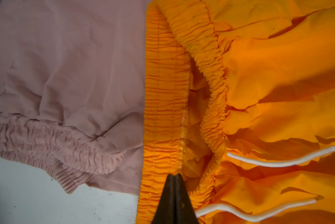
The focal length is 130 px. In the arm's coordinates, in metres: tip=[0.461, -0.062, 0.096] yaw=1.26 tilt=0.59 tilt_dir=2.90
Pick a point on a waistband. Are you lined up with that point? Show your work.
Waistband: pixel (164, 93)
Spot straight below the gripper: (173, 162)
Offset right in the picture ≈ -0.009 m
Offset up in the picture ≈ 0.067 m
Picture right, in the arm's axes = (cos(yaw), sin(yaw)) = (cos(1.26), sin(1.26)) = (0.306, 0.952)
Picture up, in the arm's axes = (-sin(yaw), cos(yaw)) = (-0.952, 0.306)
Move = offset right * picture right + offset up * picture up = -0.009 * (0.306, 0.952) + 0.067 * (-0.952, 0.306) = (-0.067, 0.012) m
Goal = tip + move = (0.461, -0.062) + (-0.067, 0.012) = (0.394, -0.050) m
Distance to move = sqrt((-0.067)^2 + 0.012^2) = 0.068 m
Lined up (within 0.02 m)? 0.068 >= 0.02, so no
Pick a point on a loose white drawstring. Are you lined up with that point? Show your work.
Loose white drawstring: pixel (288, 163)
Spot straight below the gripper: (173, 162)
Offset right in the picture ≈ 0.119 m
Offset up in the picture ≈ 0.000 m
Picture right, in the arm's axes = (cos(yaw), sin(yaw)) = (cos(1.26), sin(1.26)) = (0.306, 0.952)
Picture up, in the arm's axes = (-sin(yaw), cos(yaw)) = (-0.952, 0.306)
Move = offset right * picture right + offset up * picture up = 0.119 * (0.306, 0.952) + 0.000 * (-0.952, 0.306) = (0.036, 0.113) m
Goal = tip + move = (0.461, -0.062) + (0.036, 0.113) = (0.497, 0.051) m
Distance to move = sqrt(0.036^2 + 0.113^2) = 0.119 m
Lined up (within 0.02 m)? 0.119 >= 0.02, so no
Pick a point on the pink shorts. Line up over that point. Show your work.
Pink shorts: pixel (69, 73)
Spot straight below the gripper: (173, 162)
Offset right in the picture ≈ -0.119 m
Offset up in the picture ≈ 0.092 m
Picture right, in the arm's axes = (cos(yaw), sin(yaw)) = (cos(1.26), sin(1.26)) = (0.306, 0.952)
Picture up, in the arm's axes = (-sin(yaw), cos(yaw)) = (-0.952, 0.306)
Move = offset right * picture right + offset up * picture up = -0.119 * (0.306, 0.952) + 0.092 * (-0.952, 0.306) = (-0.124, -0.085) m
Goal = tip + move = (0.461, -0.062) + (-0.124, -0.085) = (0.337, -0.147) m
Distance to move = sqrt((-0.124)^2 + (-0.085)^2) = 0.150 m
Lined up before the move (within 0.02 m)? 0.150 >= 0.02, so no
